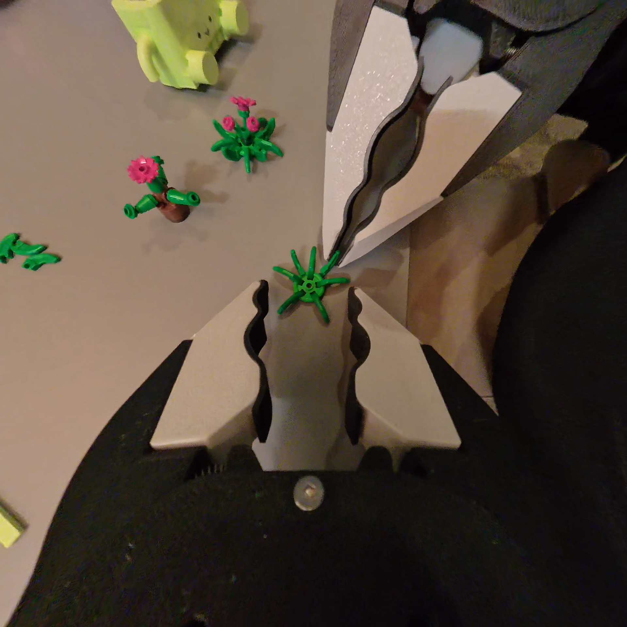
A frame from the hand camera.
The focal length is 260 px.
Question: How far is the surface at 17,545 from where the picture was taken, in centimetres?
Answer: 12.9

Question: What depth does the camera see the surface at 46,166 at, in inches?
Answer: 6.8

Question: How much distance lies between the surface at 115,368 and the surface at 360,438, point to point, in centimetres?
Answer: 14.3

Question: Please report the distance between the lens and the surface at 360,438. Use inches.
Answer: 3.1

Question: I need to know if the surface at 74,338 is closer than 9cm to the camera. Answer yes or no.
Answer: no

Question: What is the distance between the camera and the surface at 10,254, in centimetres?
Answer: 15.8

